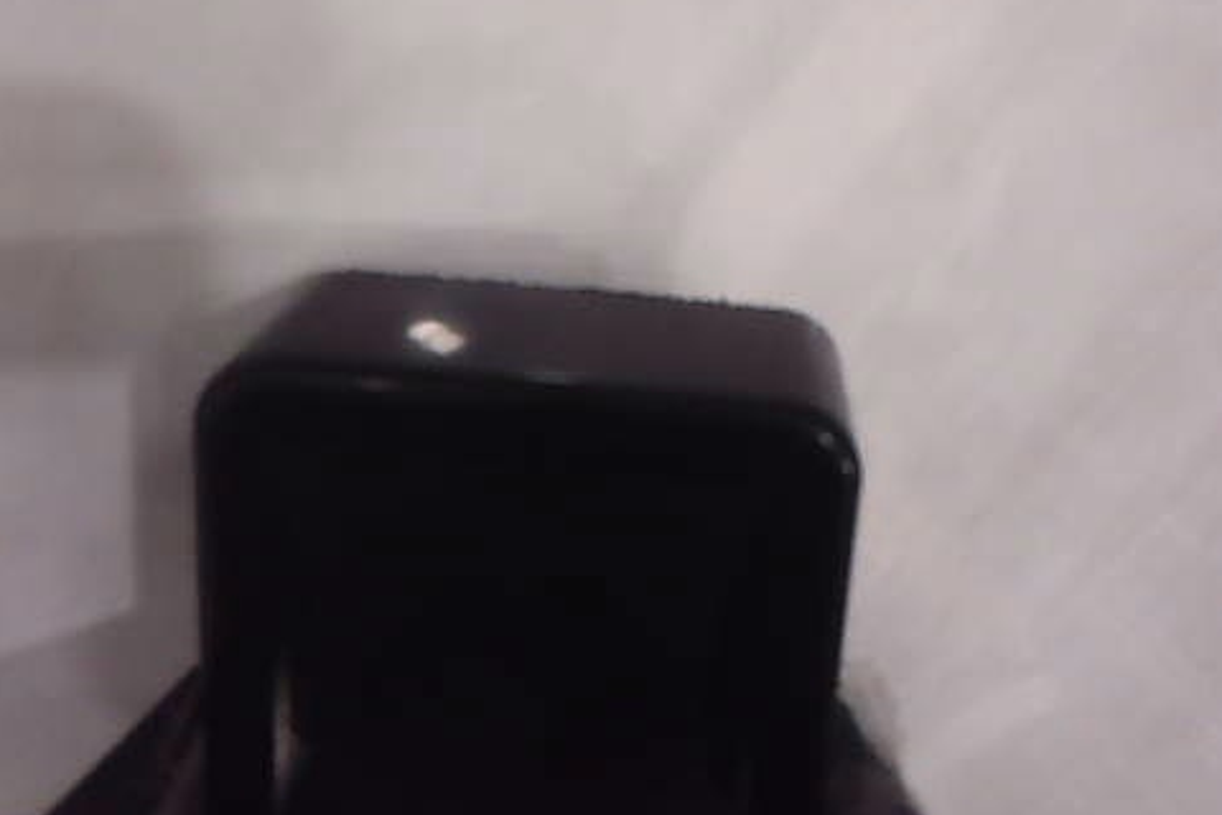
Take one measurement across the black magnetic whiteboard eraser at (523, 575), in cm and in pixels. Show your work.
Real span ≈ 5.3 cm
Edge pixels: (199, 575), (849, 575)
Span in pixels = 849 - 199 = 650 px
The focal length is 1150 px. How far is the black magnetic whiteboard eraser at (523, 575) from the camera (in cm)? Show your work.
Depth = focal length · real span / span in pixels = 1150 · 5.3 / 650 = 9.4 cm
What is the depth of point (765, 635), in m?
0.098
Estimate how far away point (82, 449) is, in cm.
11.7
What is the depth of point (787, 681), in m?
0.099
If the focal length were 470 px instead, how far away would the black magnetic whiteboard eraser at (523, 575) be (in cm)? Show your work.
Depth = focal length · real span / span in pixels = 470 · 5.3 / 650 = 3.8 cm
